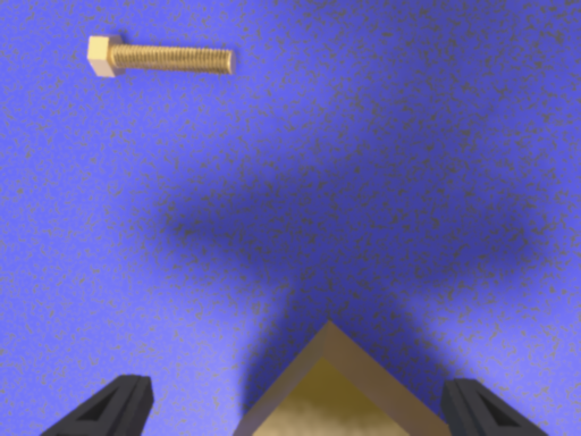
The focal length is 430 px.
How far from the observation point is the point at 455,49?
0.452 feet

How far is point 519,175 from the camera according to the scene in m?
0.14

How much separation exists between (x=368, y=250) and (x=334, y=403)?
0.174ft

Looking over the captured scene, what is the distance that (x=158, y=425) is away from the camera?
14.9 centimetres

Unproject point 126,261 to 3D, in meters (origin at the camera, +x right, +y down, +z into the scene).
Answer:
(-0.057, 0.015, 0.151)

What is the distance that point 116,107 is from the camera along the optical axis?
152mm

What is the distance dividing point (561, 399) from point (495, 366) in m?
0.02

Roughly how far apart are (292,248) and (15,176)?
0.10m

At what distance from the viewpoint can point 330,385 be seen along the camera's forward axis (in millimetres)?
102

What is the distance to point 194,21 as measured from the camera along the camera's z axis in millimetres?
149

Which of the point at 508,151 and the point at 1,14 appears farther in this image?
the point at 1,14

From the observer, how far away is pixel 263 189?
145 millimetres

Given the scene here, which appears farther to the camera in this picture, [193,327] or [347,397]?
[193,327]

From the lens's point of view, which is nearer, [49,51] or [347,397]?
[347,397]

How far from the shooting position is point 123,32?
153 mm

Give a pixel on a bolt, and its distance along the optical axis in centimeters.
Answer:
[169, 59], 14.0 centimeters

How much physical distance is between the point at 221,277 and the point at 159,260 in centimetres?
2.3

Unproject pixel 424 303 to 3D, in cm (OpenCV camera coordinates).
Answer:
(4.3, 2.7, 13.8)
